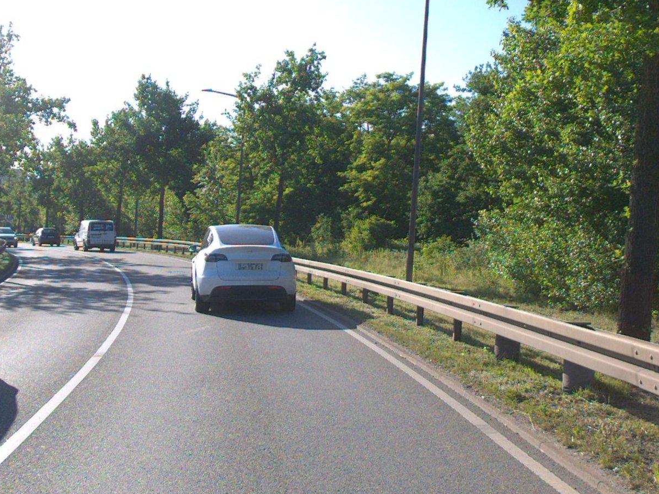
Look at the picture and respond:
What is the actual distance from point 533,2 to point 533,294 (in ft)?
40.7

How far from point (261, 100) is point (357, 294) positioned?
13.3 metres

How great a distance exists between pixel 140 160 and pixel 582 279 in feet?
127

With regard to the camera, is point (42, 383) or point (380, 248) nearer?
point (42, 383)

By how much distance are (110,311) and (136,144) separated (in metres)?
36.7

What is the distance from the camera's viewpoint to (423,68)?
27.0 meters

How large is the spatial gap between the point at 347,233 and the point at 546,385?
40421 mm

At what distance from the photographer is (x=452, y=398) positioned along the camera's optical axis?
822cm

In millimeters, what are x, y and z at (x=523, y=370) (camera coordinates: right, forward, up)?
(1963, 9046, -1193)

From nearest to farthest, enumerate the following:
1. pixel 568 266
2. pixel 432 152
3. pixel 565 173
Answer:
pixel 565 173
pixel 568 266
pixel 432 152

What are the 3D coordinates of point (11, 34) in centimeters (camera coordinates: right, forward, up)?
(-1453, 3975, 925)

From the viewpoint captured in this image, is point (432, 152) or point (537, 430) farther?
point (432, 152)

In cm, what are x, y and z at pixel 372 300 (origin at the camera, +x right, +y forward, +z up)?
(89, 1844, -106)

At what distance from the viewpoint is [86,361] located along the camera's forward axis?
33.4 ft

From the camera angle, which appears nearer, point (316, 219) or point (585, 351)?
point (585, 351)

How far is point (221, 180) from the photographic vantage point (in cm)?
6793

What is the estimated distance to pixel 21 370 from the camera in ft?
31.3

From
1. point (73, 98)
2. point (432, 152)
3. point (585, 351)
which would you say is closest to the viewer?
point (585, 351)

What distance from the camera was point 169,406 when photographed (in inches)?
299

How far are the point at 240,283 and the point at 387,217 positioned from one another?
41640mm

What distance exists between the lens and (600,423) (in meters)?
6.64

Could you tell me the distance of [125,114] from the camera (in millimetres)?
64670

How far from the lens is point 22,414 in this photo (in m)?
7.14
